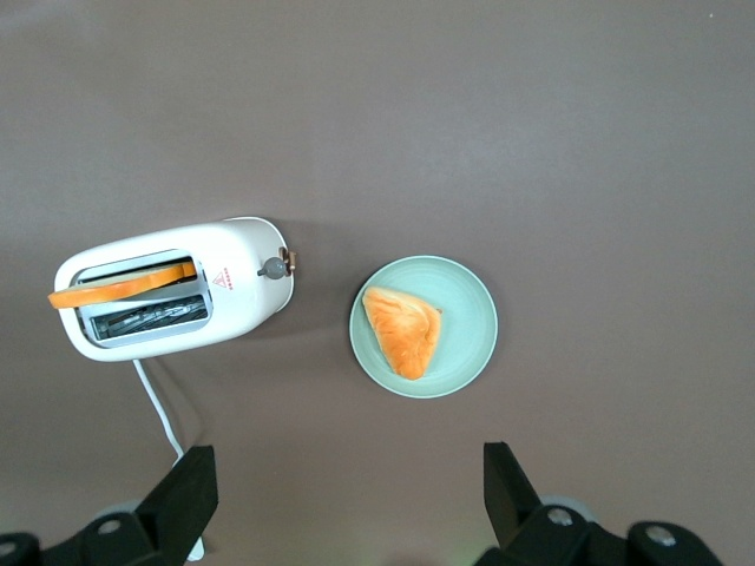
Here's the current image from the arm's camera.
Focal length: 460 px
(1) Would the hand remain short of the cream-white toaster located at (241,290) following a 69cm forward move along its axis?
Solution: no
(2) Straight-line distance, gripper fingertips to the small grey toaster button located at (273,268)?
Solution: Looks like 35.9cm.
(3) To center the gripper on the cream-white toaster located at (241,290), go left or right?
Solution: Should be left.
